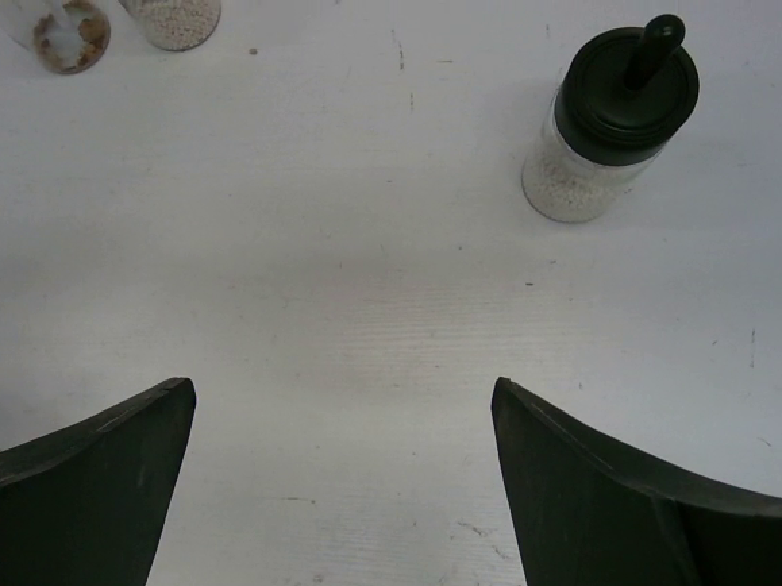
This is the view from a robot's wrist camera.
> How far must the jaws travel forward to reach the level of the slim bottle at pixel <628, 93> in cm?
approximately 16.4 centimetres
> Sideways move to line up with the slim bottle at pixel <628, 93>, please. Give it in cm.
13.1 centimetres right
